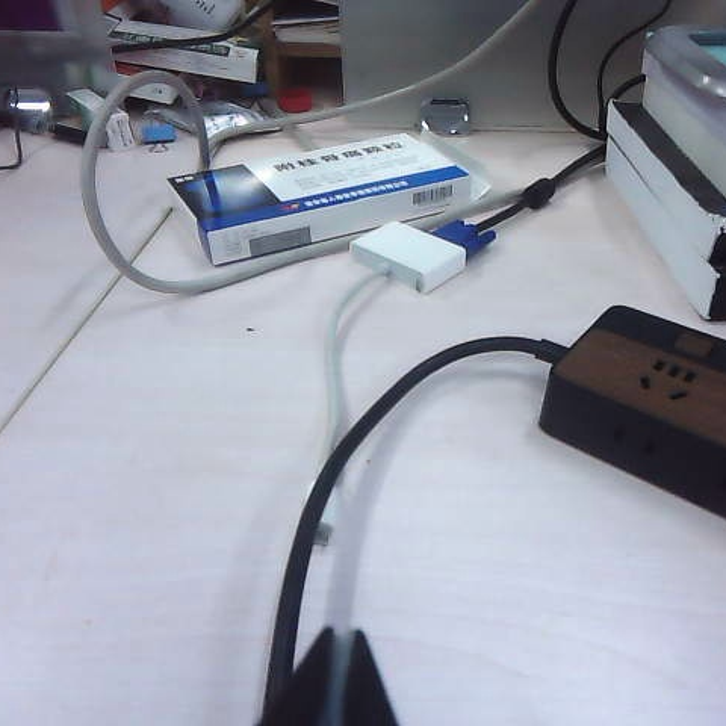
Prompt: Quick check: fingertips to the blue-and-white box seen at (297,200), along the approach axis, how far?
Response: Approximately 37.2 cm.

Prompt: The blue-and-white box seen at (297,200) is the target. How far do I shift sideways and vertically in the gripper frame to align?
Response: You'd move 6.6 cm to the left and 4.2 cm down.

